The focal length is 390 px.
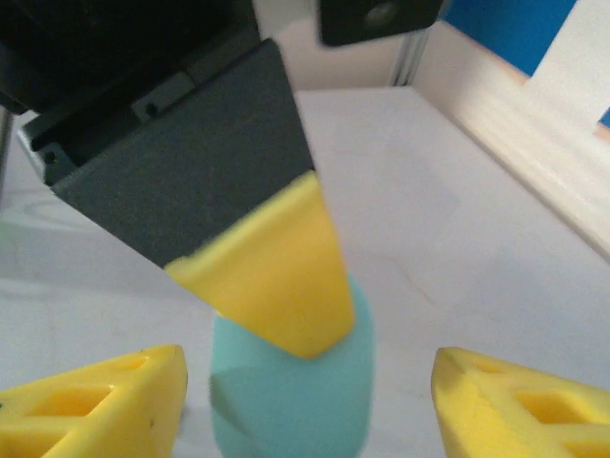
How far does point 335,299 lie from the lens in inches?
3.18

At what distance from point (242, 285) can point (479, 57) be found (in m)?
0.740

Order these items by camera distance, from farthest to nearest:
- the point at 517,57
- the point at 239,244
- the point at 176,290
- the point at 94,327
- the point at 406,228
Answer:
1. the point at 517,57
2. the point at 406,228
3. the point at 176,290
4. the point at 94,327
5. the point at 239,244

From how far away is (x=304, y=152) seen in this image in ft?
0.243

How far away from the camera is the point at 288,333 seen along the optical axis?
0.080 meters

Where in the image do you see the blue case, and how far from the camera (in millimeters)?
[287,409], 86 millimeters

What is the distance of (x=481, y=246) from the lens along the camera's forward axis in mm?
497

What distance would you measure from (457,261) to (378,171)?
18.0 centimetres

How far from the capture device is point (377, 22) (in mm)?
117

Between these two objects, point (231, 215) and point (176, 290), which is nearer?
point (231, 215)

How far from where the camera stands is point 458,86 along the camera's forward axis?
2.361 ft

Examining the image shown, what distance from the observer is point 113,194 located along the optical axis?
75mm

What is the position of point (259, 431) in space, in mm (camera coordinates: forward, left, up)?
(85, 10, -45)

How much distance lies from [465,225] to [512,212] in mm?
91

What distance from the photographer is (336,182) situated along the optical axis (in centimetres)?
54.4

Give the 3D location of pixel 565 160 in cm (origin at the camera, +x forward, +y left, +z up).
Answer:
(56.3, -38.2, 10.1)

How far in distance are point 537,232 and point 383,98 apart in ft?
1.225

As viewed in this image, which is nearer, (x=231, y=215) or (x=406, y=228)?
(x=231, y=215)
